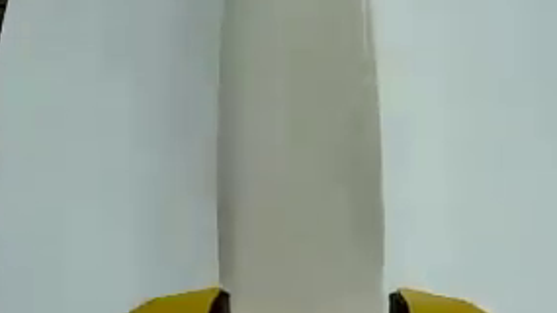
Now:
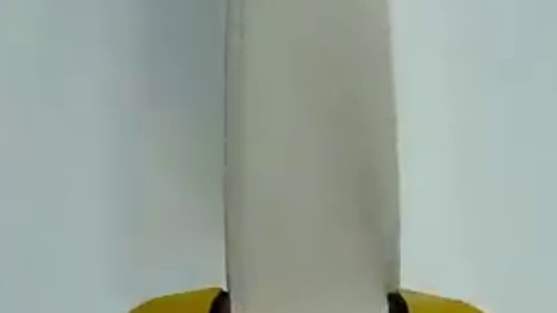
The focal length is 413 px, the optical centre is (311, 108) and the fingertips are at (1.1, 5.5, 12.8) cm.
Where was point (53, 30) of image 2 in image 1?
[63, 59]
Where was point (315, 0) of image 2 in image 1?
[308, 42]
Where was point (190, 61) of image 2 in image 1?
[192, 92]
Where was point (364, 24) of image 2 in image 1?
[351, 64]
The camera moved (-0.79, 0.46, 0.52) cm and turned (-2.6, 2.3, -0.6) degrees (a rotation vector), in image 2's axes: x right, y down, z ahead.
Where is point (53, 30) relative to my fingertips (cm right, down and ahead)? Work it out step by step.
In image 1: (63, 59)
Lens distortion: too large to triangulate
Depth ≈ 16.1 cm
Right of the camera ≈ -11.8 cm
Down from the camera ≈ -3.6 cm
From the fingertips = (right, down, depth) - fingertips = (-11.8, -3.6, 16.1) - (1.1, 5.5, 12.8) = (-12.9, -9.1, 3.3) cm
Between the fingers? no
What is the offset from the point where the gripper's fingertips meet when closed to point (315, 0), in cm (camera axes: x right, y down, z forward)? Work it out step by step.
In image 1: (308, 42)
Lens distortion: small
Without the rotation = (308, 42) rotated by (2.6, -2.3, 0.6) degrees = (292, 22)
Parallax in x = 292 - 315 = -23 px
Pixels from centre = 292 - 311 = -19 px
Depth = (focal length · move right - pixels from centre · move ahead) / parallax = (413 · (-0.79) - (-19) · 0.52) / (-23) = (-326.27 - (-9.88)) / (-23) = -316.39 / (-23) = 13.8 cm
Right of the camera = (x - centre x) · depth / focal length = (315 - 311) · 13.8 / 413 = 0.1 cm
Down from the camera = (y - centre y) · depth / focal length = (0 - 108) · 13.8 / 413 = -3.6 cm
From the fingertips = (right, down, depth) - fingertips = (0.1, -3.6, 13.8) - (1.1, 5.5, 12.8) = (-1.0, -9.1, 1.0) cm
Between the fingers? no
